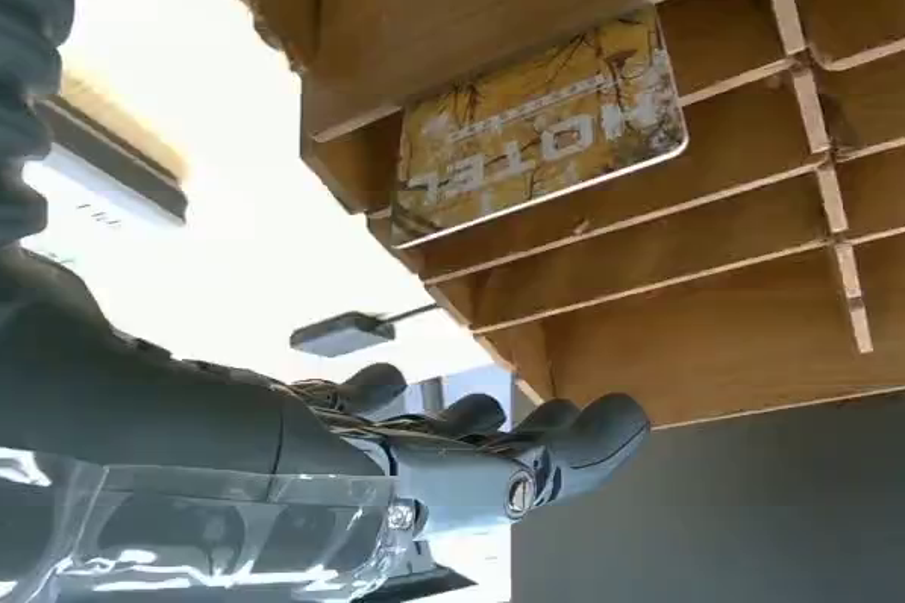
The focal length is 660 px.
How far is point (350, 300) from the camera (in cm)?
47.9
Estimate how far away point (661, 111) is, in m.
0.103
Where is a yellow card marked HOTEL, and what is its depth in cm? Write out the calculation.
Position in the image: (541, 126)
Opposite edges: (396, 170), (671, 75)
Size in pixels = √((671 − 396)² + (170 − 75)²) = 291 px
Real size ≈ 5.4 cm
Depth = focal length × real size ÷ size in pixels = 660 × 5.4 ÷ 291 = 12.2 cm
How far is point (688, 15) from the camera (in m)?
0.142
